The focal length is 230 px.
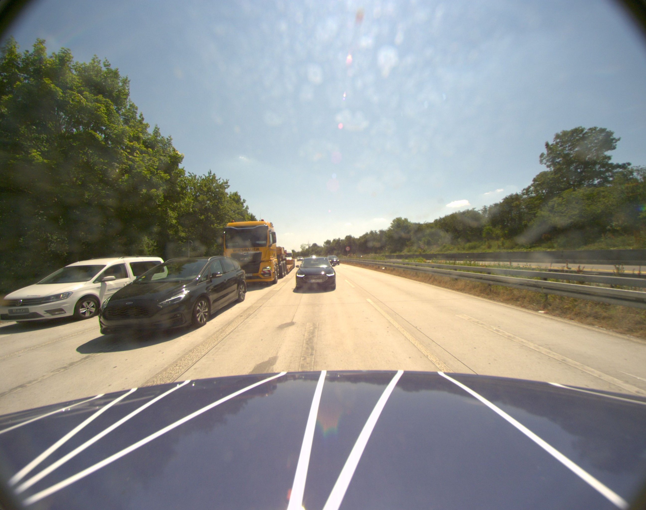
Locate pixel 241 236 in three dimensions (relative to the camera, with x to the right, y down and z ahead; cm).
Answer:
(-500, -127, 1364)

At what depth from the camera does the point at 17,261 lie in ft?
35.0

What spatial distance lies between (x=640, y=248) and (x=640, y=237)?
1.19 m

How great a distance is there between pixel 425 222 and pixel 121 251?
163 ft

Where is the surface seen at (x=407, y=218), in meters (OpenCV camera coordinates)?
(21.42, -10.16, 58.48)

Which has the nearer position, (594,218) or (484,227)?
(594,218)

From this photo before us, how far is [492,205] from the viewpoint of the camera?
32649 mm

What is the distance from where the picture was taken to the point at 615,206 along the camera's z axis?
59.6ft

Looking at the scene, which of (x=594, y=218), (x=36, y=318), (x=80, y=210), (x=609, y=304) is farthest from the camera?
(x=594, y=218)

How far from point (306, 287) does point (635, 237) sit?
24.0 m

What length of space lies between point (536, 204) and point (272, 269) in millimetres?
29909

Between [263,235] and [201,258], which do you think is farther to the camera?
[201,258]

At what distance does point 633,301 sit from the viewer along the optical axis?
4.12 metres

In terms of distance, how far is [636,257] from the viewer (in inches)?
605

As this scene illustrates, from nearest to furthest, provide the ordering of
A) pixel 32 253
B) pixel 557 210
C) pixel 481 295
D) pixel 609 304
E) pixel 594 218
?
1. pixel 609 304
2. pixel 481 295
3. pixel 32 253
4. pixel 594 218
5. pixel 557 210

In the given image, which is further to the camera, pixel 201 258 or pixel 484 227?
pixel 484 227

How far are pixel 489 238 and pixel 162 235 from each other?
40.0 meters

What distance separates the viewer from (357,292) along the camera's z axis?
975 cm

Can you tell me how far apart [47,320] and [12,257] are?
855 centimetres

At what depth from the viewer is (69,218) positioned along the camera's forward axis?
32.9ft

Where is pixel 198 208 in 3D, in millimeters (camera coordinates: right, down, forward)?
(-12772, -4966, 22931)

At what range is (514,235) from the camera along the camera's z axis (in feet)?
87.5

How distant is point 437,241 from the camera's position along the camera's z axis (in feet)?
135
